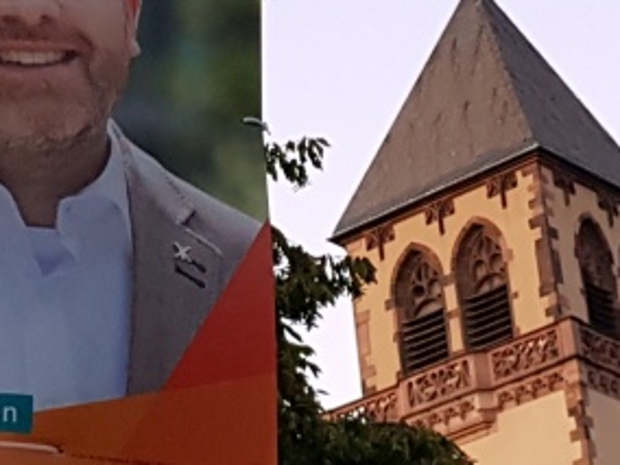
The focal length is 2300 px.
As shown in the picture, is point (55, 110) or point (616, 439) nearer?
point (55, 110)

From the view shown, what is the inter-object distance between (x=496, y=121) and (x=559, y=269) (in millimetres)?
4747

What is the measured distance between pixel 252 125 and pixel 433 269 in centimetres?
4867

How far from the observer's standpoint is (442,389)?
52.0 m

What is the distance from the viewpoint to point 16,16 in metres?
5.56

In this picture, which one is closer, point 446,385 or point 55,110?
point 55,110

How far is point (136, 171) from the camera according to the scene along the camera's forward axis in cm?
557

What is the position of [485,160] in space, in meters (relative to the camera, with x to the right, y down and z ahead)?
(4.14, -1.70, 54.26)

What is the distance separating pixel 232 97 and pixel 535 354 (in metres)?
45.6

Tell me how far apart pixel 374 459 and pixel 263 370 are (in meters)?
5.77

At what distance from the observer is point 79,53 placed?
5.62 metres

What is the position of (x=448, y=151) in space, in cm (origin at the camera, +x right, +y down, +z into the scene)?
(335, -195, 5559)

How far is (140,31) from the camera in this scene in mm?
5721

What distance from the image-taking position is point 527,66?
57.6m

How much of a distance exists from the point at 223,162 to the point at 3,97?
576mm

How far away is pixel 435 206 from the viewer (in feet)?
180

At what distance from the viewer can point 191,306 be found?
5547 mm

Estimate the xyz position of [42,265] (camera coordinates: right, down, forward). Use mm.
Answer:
(-623, 76, 5354)

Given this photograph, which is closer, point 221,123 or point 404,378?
point 221,123

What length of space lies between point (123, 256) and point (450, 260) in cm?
4859

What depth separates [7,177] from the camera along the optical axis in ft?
17.8
